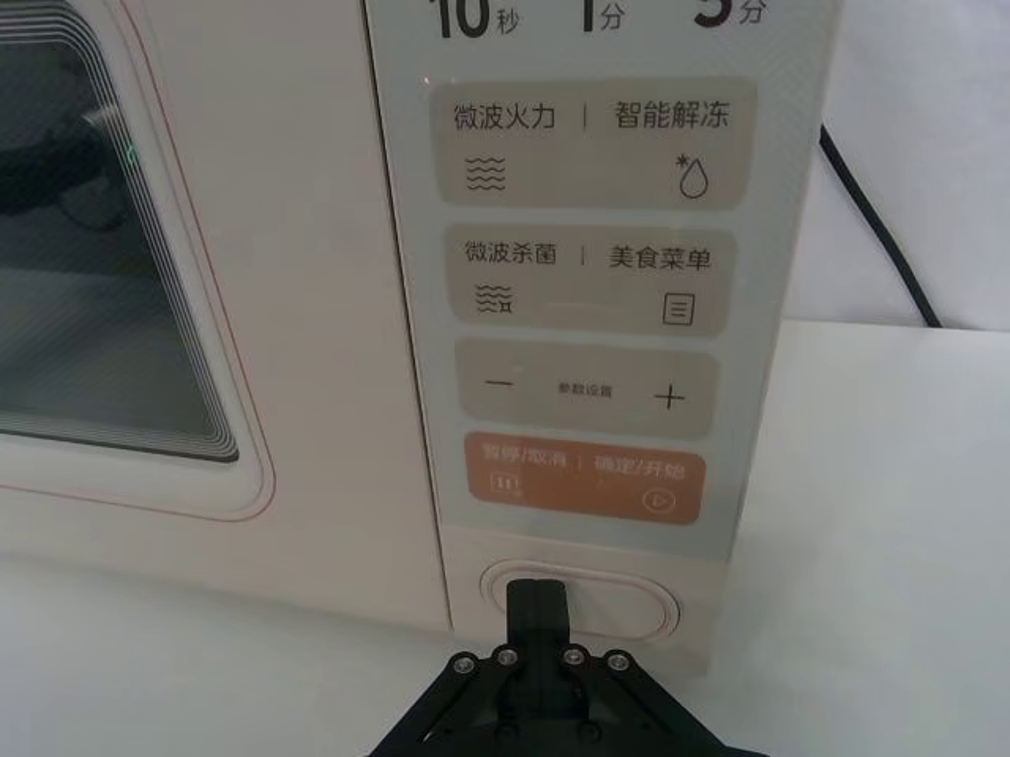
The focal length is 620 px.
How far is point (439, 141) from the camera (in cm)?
12.0
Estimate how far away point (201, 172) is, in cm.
13.6
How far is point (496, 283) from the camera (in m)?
0.134
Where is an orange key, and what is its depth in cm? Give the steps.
Pixel: (586, 478)
Edges: (467, 466), (702, 490)
Span in pixels = sqrt((702 - 467)^2 + (490 - 466)^2) = 236 px
Actual span ≈ 5.9 cm
Distance from the camera = focal length * actual span / span in pixels = 620 * 5.9 / 236 = 15.5 cm
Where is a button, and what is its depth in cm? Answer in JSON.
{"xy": [635, 604], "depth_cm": 17.7}
